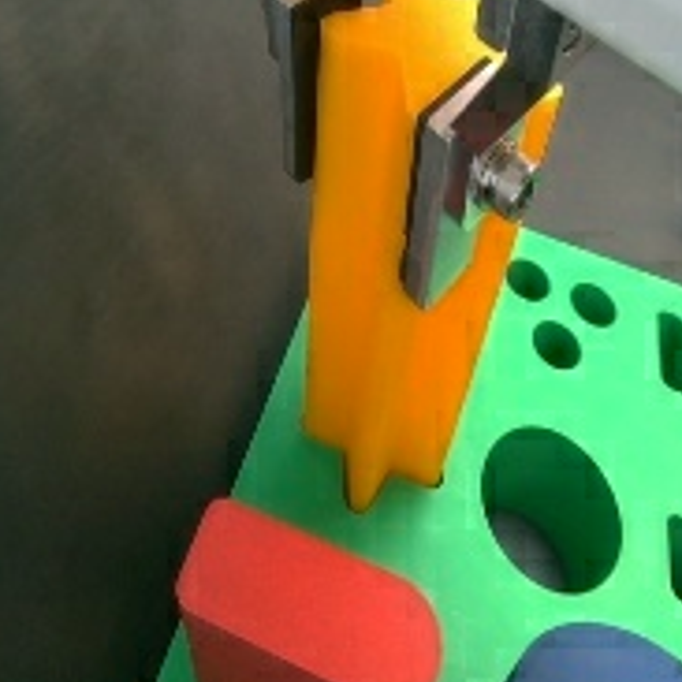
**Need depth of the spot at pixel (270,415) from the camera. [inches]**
8.9 inches

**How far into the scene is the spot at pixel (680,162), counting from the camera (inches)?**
17.3 inches

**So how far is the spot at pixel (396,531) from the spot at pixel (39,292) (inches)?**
5.5 inches

